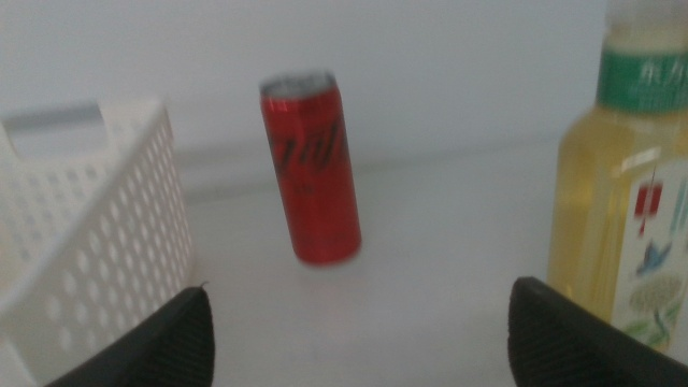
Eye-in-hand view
Q1. If the red soda can near column 299, row 96 should be pushed toward the bottle near column 617, row 269, do the fingers go on its left or right side in the camera image?
A1. left

Q2. A point further along the ray from the red soda can near column 299, row 96 past the bottle near column 617, row 269 lies on which side of the bottle near column 617, row 269, right or left?
A2. right

